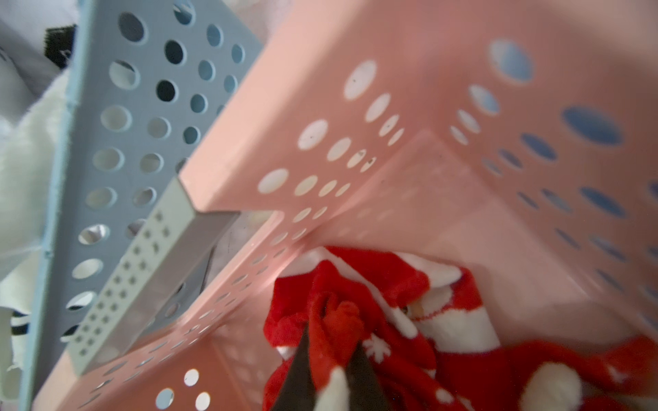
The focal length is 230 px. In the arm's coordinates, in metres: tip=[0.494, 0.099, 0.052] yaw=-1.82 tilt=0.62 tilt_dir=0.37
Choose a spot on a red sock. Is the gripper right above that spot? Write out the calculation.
Red sock: pixel (335, 320)
Going straight down, the gripper lands at: (348, 303)
Gap right in the picture ~ 0.008 m (measured in the arm's xy plane; from this camera angle, the point appears left of the landing spot)
Gap up in the picture ~ 0.011 m (measured in the arm's xy plane; from this camera angle, the point appears below the landing spot)
Picture right, in the arm's axes = (cos(yaw), sin(yaw)) = (cos(-1.82), sin(-1.82)) = (-0.247, -0.969)
Picture up, in the arm's axes = (-sin(yaw), cos(yaw)) = (0.969, -0.247)
Move = gap right * picture right + gap up * picture up = 0.008 * (-0.247, -0.969) + 0.011 * (0.969, -0.247) = (0.009, -0.010) m
New position = tip + move = (0.494, 0.099) + (0.009, -0.010) = (0.503, 0.089) m
Distance to move = sqrt(0.009**2 + (-0.010)**2) = 0.013 m
Lined up (within 0.02 m)? 0.013 < 0.02, so yes
